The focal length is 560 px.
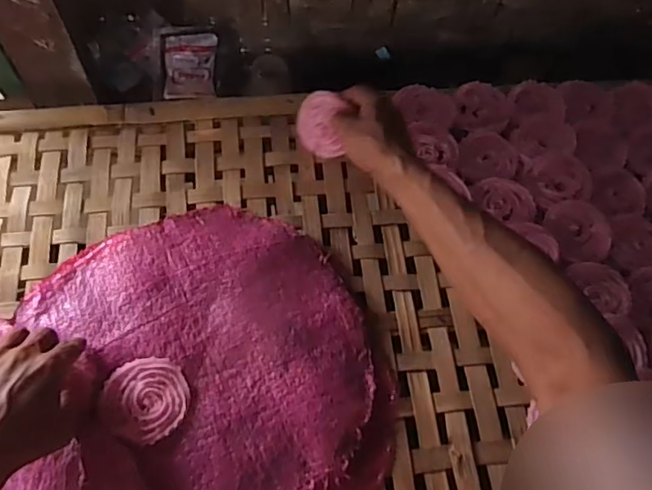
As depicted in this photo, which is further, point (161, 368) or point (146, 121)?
point (146, 121)

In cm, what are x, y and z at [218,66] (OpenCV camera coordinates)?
(-15.6, -25.9, 81.3)

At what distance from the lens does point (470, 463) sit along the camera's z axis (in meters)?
0.510

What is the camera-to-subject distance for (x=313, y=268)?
22.85 inches

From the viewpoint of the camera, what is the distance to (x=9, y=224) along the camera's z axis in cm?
59.3

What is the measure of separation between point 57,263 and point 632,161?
656mm

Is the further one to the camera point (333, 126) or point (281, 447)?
point (333, 126)

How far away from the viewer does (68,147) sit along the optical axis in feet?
2.098

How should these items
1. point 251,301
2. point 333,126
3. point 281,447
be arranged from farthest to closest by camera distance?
point 333,126, point 251,301, point 281,447

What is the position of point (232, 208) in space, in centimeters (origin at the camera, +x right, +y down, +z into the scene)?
(-10.3, -4.0, 61.7)

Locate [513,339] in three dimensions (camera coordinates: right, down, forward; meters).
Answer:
(0.139, 0.070, 0.419)

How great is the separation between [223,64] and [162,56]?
0.086 metres

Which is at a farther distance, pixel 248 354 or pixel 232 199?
pixel 232 199

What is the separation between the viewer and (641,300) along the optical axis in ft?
1.903

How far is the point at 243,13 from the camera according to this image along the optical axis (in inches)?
30.56

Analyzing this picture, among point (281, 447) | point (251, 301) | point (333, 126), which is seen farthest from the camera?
point (333, 126)

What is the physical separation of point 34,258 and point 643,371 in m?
0.622

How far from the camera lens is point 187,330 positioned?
540 millimetres

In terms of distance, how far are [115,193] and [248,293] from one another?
199 mm

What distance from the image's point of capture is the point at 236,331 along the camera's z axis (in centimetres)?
54.3

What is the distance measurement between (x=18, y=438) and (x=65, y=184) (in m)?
0.312

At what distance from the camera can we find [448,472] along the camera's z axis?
509mm

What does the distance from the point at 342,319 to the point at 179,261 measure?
0.575 ft
